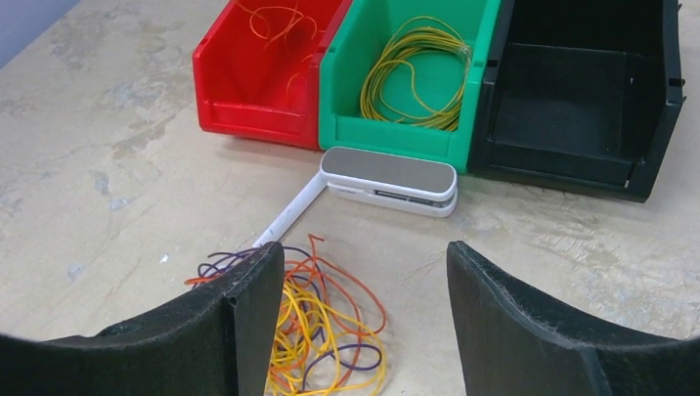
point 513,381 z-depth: 8.0 cm
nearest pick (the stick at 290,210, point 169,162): The stick at 290,210
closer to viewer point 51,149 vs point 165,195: Point 165,195
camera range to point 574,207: 30.9 cm
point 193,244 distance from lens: 36.3 cm
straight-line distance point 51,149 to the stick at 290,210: 30.4 cm
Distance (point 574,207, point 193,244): 30.7 cm
